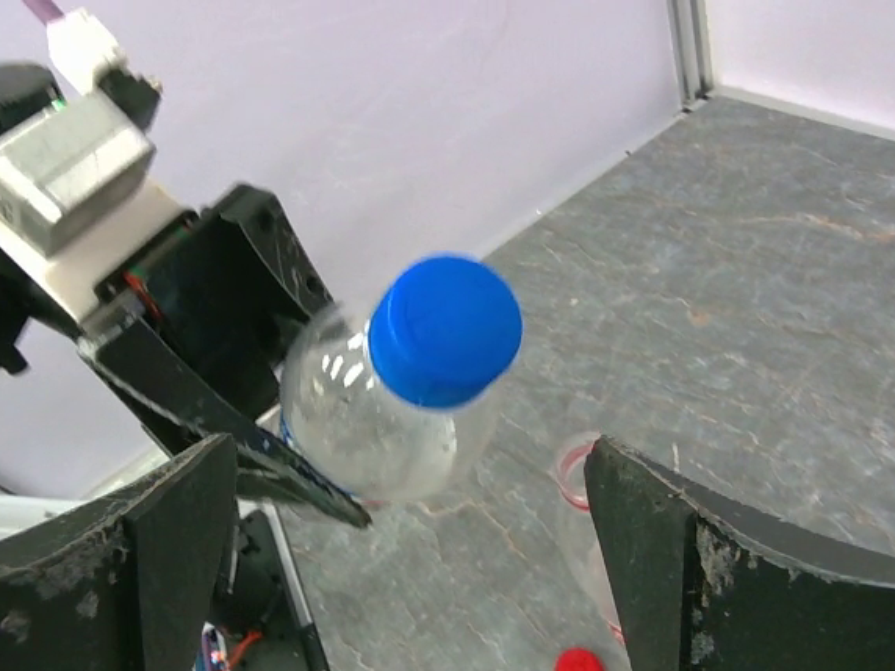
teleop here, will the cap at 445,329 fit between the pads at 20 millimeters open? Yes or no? No.
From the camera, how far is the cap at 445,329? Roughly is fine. Around 13 centimeters.
